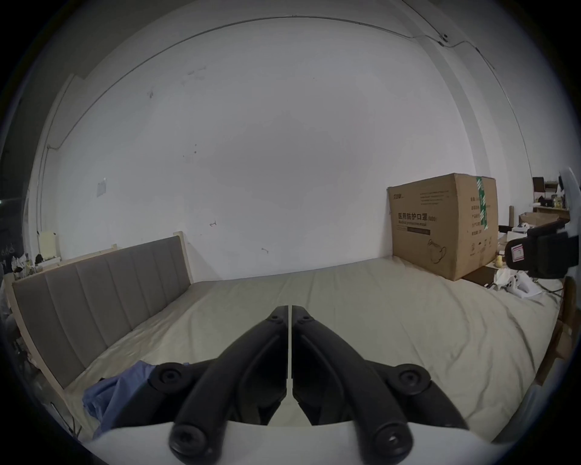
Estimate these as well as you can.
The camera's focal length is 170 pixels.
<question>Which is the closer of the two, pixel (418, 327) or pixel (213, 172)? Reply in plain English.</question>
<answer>Measured from the camera, the closer of pixel (418, 327) and pixel (213, 172) is pixel (418, 327).</answer>
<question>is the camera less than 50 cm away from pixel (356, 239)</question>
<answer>No.</answer>
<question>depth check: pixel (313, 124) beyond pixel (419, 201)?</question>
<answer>Yes.</answer>
